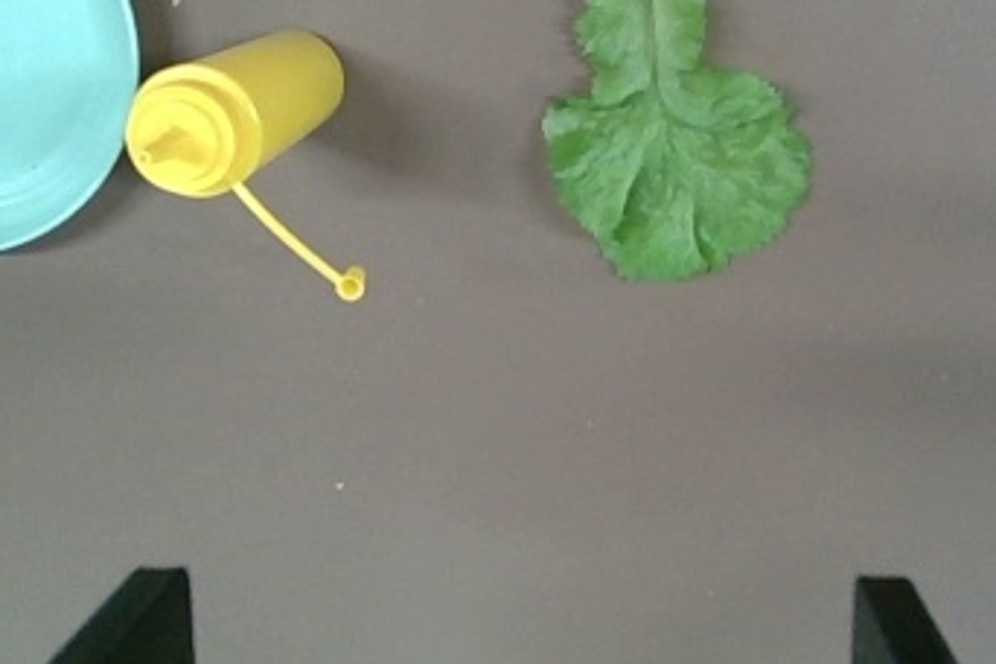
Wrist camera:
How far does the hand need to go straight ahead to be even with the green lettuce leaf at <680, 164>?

37.5 cm

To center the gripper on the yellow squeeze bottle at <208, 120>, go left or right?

left

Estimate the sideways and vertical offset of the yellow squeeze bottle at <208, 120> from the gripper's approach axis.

12.2 cm left / 5.8 cm up

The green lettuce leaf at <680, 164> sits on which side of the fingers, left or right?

right

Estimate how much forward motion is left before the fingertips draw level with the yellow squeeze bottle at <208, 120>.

22.7 cm

